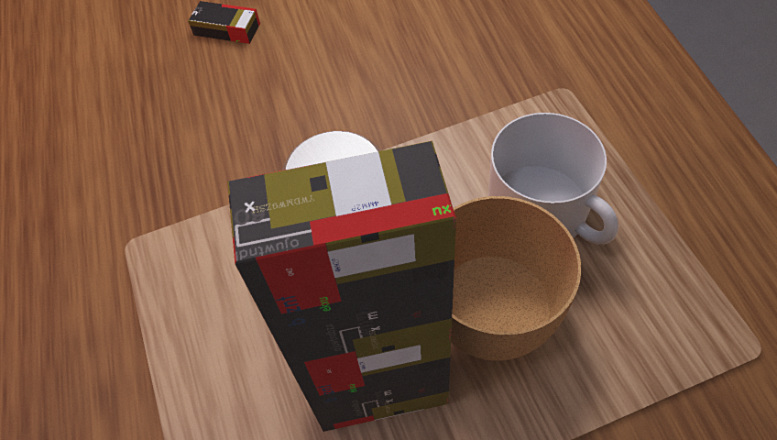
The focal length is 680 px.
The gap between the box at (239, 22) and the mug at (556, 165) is 11.4in.
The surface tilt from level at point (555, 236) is 89°.
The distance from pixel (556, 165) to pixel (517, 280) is 4.3in.
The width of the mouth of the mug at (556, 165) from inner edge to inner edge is 3.1in.
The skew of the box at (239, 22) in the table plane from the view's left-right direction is 15°.
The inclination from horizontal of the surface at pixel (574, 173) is 88°.
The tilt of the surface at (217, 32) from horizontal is 90°.
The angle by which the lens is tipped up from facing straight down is 32°.
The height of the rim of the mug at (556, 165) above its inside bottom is 2.5in.
